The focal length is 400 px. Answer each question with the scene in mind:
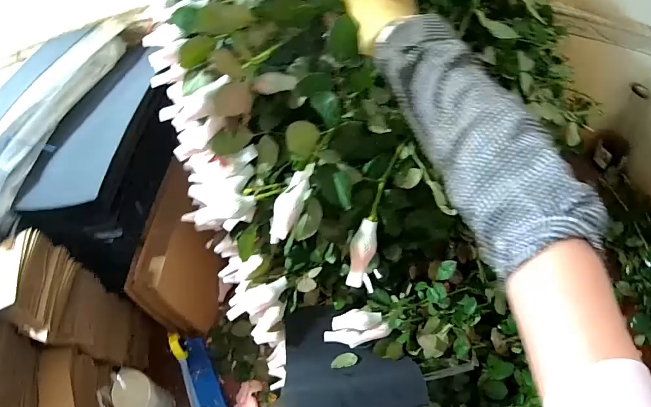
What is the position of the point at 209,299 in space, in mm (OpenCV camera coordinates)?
(-245, 197, 789)

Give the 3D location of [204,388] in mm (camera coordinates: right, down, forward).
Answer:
(-242, 356, 687)

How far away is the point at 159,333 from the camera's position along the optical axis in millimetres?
848

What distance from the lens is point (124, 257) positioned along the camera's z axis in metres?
0.675

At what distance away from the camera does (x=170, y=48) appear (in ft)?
1.686

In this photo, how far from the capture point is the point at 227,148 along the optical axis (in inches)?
20.25

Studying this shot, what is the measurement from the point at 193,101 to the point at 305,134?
0.150 metres

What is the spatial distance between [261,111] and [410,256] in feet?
1.256

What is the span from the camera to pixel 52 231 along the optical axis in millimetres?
567

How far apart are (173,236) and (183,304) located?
13.7cm

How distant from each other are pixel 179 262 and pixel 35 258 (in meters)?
0.279

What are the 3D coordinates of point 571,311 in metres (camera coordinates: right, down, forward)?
(0.158, 0.066, 0.212)

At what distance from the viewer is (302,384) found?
60.3 cm

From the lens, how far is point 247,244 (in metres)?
0.626

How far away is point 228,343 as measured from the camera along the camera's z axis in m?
0.788

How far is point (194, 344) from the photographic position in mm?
752

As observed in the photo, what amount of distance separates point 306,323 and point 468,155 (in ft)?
1.497
